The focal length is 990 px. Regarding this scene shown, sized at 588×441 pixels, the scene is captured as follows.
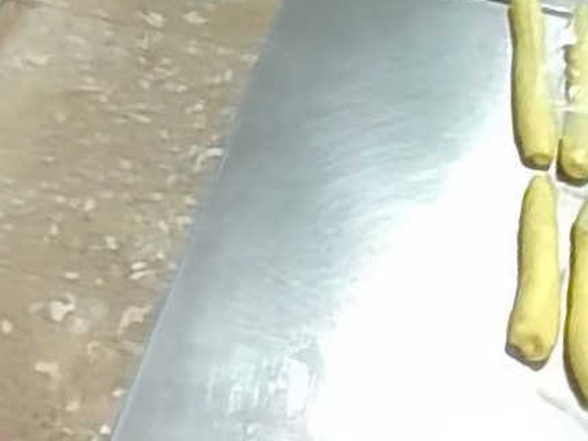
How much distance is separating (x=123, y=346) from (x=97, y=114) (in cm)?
40.9

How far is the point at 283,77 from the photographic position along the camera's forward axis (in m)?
0.666

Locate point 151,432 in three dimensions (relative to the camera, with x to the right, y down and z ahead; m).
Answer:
(-0.077, 0.114, 0.545)

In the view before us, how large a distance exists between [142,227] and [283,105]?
32.98 inches

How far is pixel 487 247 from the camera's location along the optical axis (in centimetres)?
60.8

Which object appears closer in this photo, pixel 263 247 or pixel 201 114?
pixel 263 247

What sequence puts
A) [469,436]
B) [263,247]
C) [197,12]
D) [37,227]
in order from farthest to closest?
1. [197,12]
2. [37,227]
3. [263,247]
4. [469,436]

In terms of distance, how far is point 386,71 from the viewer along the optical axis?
0.682m

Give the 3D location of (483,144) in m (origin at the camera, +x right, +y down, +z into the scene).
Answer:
(0.125, -0.050, 0.647)

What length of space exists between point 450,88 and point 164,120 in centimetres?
95.3

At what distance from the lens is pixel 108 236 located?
1445 millimetres

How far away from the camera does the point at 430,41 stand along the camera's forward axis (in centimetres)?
70.0

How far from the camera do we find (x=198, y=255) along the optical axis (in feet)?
1.973

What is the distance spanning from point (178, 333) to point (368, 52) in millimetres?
246

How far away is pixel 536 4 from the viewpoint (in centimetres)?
69.2

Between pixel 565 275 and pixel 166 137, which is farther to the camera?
pixel 166 137

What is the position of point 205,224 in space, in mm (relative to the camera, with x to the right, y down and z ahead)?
(-54, 2, 610)

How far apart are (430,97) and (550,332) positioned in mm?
192

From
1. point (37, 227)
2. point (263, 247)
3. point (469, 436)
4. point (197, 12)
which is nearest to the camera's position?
point (469, 436)

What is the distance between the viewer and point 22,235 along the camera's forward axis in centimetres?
145.3

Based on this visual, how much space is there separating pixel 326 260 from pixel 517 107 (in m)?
0.170

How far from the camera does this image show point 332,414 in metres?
0.551

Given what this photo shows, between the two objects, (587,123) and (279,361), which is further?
(587,123)
